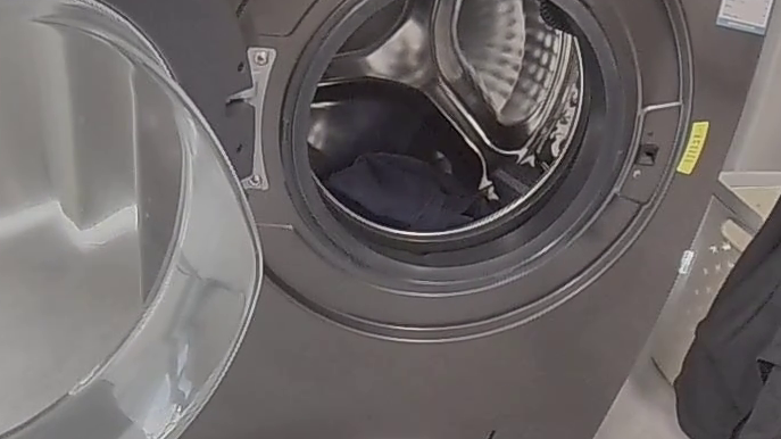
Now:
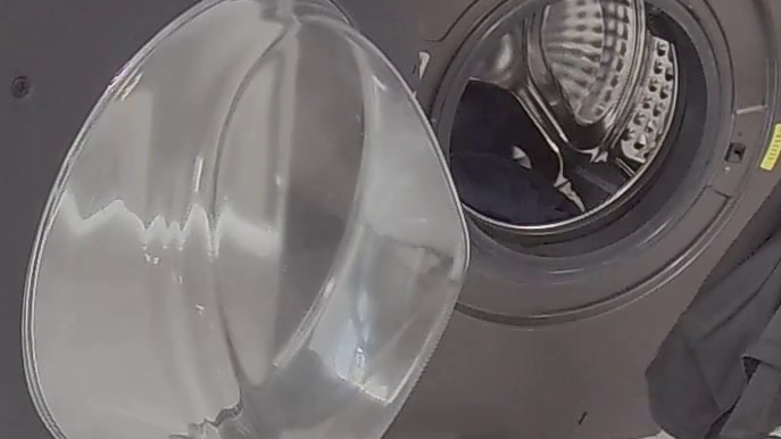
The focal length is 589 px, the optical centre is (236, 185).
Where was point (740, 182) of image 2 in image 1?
[655, 187]
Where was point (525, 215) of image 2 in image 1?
[427, 220]
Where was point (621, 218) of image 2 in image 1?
[523, 224]
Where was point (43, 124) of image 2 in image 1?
out of view
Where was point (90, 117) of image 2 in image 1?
out of view
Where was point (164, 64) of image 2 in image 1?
out of view
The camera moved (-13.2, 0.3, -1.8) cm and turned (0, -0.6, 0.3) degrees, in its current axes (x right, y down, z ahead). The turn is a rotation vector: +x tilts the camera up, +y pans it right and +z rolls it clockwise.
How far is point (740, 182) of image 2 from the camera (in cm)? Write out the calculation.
Same point in image 1: (655, 187)
Lens distortion: too large to triangulate
Depth by eye ≈ 52.5 cm
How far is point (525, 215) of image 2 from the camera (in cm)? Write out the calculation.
Same point in image 1: (427, 220)
Lens distortion: too large to triangulate
Depth by eye ≈ 71.0 cm
